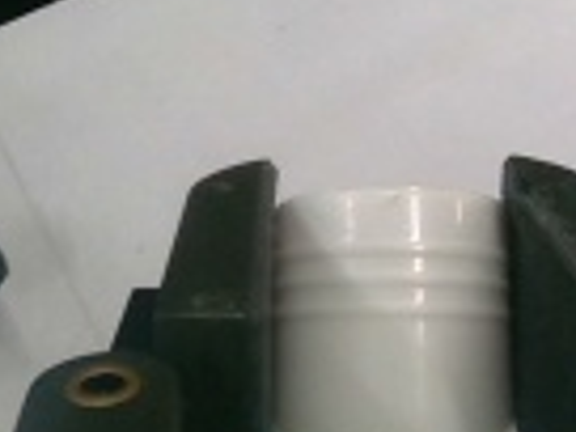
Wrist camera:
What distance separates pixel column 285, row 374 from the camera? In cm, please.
8.0cm
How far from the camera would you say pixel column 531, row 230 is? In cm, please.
8.1cm
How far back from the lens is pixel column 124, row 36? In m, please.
0.415m
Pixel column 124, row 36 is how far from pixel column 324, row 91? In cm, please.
10.5cm
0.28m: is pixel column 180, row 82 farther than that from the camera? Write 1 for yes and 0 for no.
1
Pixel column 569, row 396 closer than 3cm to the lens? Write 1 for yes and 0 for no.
0
